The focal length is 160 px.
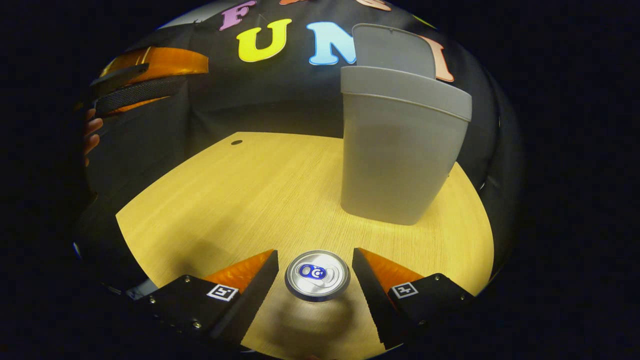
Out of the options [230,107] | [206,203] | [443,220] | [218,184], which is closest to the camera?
[443,220]

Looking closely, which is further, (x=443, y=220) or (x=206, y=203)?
(x=206, y=203)

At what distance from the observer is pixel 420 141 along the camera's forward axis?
0.551 feet

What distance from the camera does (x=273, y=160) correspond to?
1.476ft

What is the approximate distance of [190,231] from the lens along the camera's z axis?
0.234 meters

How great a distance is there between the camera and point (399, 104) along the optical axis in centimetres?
15.0

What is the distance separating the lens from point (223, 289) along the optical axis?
6.1cm

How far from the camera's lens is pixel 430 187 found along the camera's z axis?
0.204 m

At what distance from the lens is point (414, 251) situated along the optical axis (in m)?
0.213

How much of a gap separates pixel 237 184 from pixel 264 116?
428mm

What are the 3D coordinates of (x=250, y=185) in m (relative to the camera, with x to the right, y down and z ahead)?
(-0.161, 0.005, 0.354)

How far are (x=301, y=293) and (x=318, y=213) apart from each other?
7.36 inches

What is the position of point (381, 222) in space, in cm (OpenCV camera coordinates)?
(11.8, 8.1, 27.3)

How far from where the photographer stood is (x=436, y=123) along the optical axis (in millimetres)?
143

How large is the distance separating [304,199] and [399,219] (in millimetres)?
193

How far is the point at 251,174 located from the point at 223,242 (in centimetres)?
21.8

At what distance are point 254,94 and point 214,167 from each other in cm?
40.3

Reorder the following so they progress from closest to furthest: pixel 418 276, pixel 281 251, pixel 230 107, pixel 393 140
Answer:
pixel 418 276 < pixel 393 140 < pixel 281 251 < pixel 230 107

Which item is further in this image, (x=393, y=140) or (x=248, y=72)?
(x=248, y=72)

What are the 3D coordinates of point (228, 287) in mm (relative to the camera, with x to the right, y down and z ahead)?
(-56, 73, 66)

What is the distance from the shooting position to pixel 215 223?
26.0cm

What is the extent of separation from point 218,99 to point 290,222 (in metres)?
0.743

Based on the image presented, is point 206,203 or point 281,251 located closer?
point 281,251
